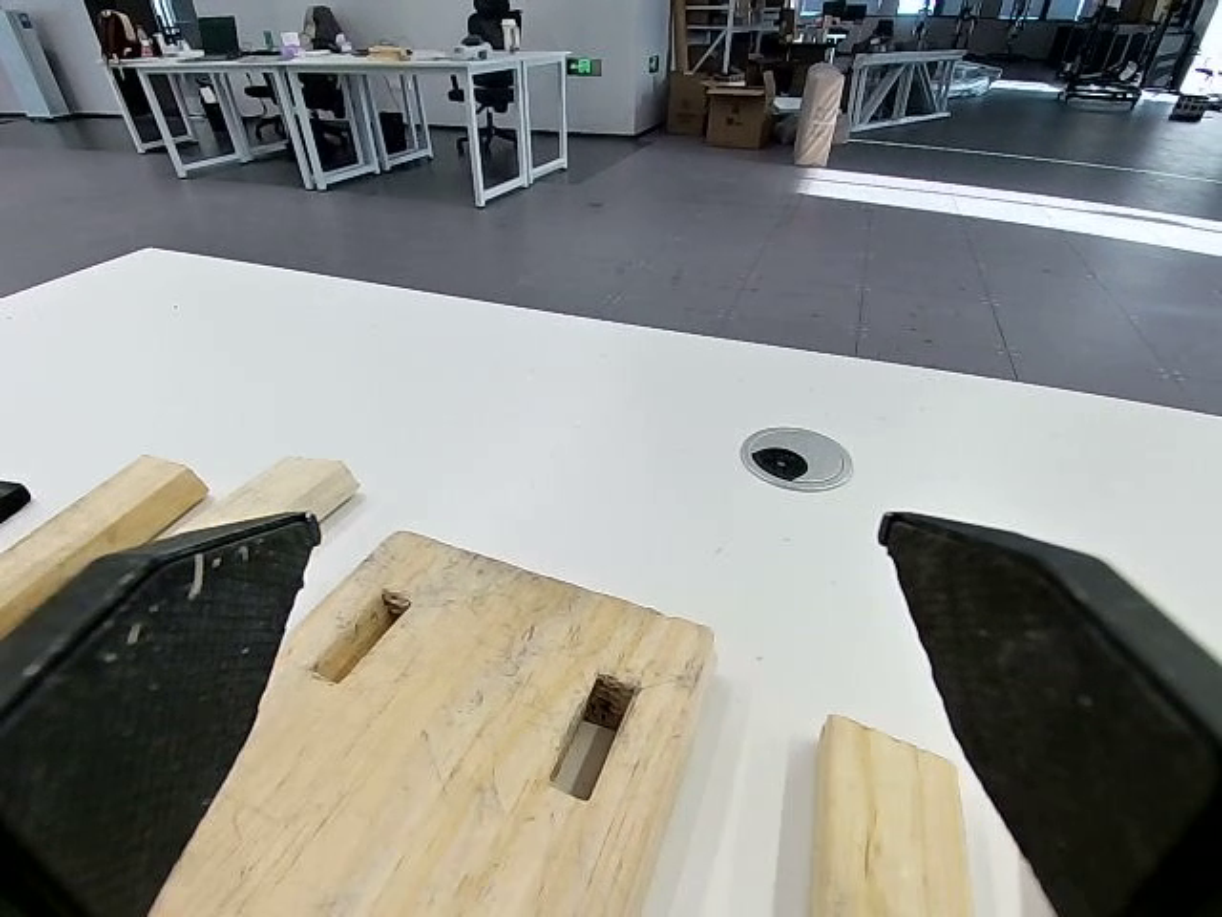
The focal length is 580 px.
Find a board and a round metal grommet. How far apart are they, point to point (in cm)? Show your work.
Board: pixel (888, 812), depth ≈ 15.9 cm
Round metal grommet: pixel (787, 457), depth ≈ 31.9 cm
Gap in the image plane ≈ 11.0 cm
Depth gap = 31.9 − 15.9 = 16.0 cm
Distance = √(gap in the image plane² + depth gap²) = √(11.0² + 16.0²) = 19.4 cm
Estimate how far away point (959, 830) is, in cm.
15.6
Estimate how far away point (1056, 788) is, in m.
0.059
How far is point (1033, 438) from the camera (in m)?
0.330
